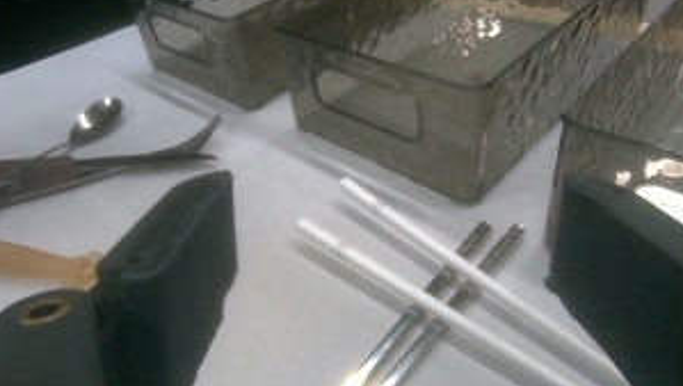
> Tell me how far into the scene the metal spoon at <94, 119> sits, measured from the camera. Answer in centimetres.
Approx. 38.3 centimetres
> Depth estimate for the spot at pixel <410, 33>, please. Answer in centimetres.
Approx. 41.8 centimetres
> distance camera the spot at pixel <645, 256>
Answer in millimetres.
Approx. 72 millimetres
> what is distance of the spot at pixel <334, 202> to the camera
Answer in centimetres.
Approx. 29.6 centimetres
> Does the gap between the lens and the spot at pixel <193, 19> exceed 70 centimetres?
No
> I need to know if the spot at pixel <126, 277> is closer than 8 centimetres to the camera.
Yes
